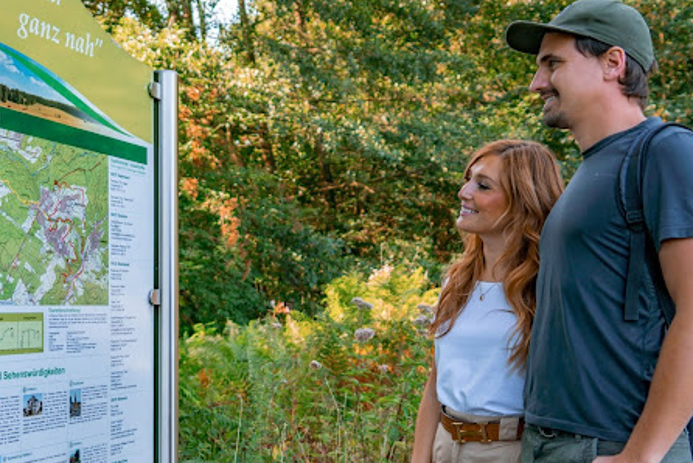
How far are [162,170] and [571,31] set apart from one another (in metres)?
1.37

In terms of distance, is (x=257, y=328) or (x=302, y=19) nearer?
(x=257, y=328)

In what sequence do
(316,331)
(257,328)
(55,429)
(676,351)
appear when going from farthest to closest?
(257,328)
(316,331)
(55,429)
(676,351)

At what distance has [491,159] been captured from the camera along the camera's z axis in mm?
2968

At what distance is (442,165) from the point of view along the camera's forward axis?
1516cm

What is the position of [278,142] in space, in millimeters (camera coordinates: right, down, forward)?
(-1202, -1588, 16287)

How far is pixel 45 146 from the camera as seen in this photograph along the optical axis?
96.8 inches

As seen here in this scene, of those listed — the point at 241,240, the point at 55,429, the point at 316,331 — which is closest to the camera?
the point at 55,429

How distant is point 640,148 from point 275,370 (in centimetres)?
309

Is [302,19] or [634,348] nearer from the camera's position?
[634,348]

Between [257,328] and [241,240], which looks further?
[241,240]

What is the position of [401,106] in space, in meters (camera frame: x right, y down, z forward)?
(0.92, -2.09, 15.44)

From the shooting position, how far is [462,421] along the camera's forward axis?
2.74m

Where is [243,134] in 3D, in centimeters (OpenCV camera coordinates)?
(-174, -164, 1542)

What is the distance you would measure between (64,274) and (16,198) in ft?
0.92

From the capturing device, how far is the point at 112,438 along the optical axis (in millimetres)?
2692

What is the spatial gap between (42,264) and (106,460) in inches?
25.3

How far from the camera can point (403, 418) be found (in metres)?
5.12

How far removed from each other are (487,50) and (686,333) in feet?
57.5

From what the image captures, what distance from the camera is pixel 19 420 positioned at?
230cm

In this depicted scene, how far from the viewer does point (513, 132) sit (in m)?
16.6

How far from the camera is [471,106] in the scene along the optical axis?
17809 mm

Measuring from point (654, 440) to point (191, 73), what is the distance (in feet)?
38.8
